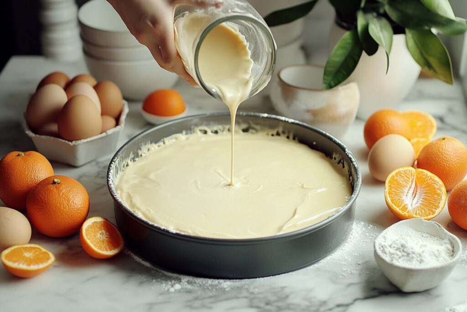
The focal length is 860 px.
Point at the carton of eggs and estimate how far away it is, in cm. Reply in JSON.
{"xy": [75, 117], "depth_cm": 101.9}
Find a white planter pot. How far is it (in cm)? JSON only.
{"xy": [377, 77], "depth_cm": 114.7}
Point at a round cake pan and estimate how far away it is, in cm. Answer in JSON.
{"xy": [236, 249], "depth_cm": 86.0}
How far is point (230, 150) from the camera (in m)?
1.06
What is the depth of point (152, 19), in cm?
89.0
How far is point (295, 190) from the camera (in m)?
0.97
